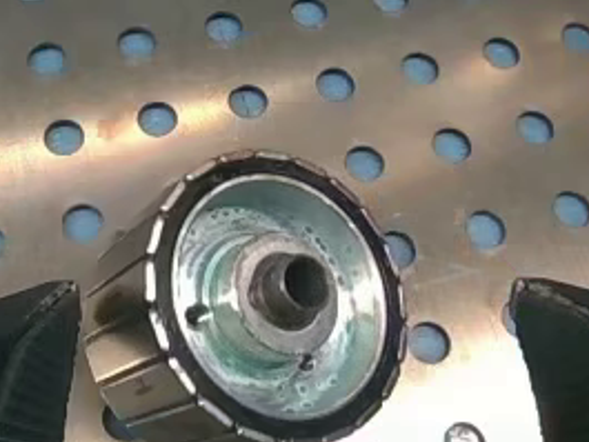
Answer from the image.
depth from camera for the surface at x=341, y=136
a: 5.9 inches
b: 11.8 inches
c: 3.0 inches
d: 23.5 inches
a
Depth of the roller at x=250, y=318 from the viewer?
a: 19.8 inches
b: 2.0 inches
c: 9.1 inches
d: 4.2 inches
d
Please determine how far apart the roller at x=250, y=318 and the surface at x=172, y=380 are. I need it in inches.
0.5 inches.
